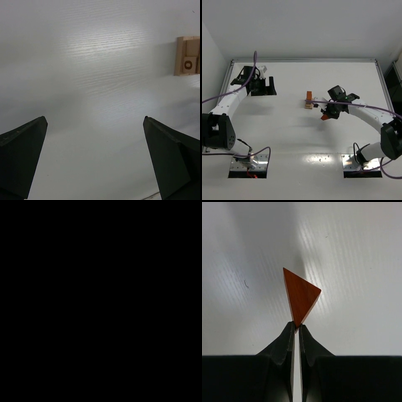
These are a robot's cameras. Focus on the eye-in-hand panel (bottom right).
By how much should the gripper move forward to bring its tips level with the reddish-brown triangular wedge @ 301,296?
0.018 m
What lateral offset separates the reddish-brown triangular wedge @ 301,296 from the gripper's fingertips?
0.005 m to the right
